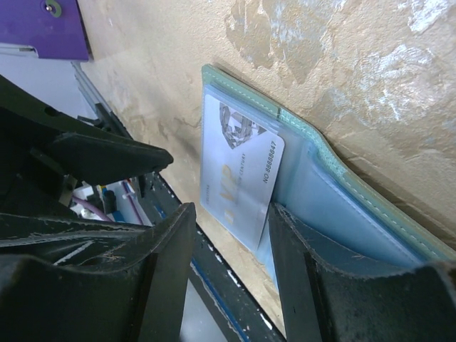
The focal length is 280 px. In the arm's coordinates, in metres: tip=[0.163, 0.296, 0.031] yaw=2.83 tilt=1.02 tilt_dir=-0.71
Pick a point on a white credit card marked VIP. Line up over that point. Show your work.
White credit card marked VIP: at (243, 153)
Going straight down, the gripper lands at: (249, 201)
Gap right in the image: about -0.005 m
Gap up in the image: about 0.029 m
Image right, in the arm's axes = (cos(yaw), sin(yaw)) = (cos(2.83), sin(2.83)) = (-0.952, 0.307)
Image up, in the arm's axes = (-sin(yaw), cos(yaw)) = (-0.307, -0.952)
Move = gap right * image right + gap up * image up = -0.005 * (-0.952, 0.307) + 0.029 * (-0.307, -0.952) = (-0.004, -0.029) m
Target = tip + move = (0.163, 0.296) + (-0.004, -0.029) = (0.159, 0.267) m
Distance to move = sqrt((-0.004)^2 + (-0.029)^2) = 0.029 m
Lined up before moving (within 0.02 m)? 0.029 >= 0.02, so no
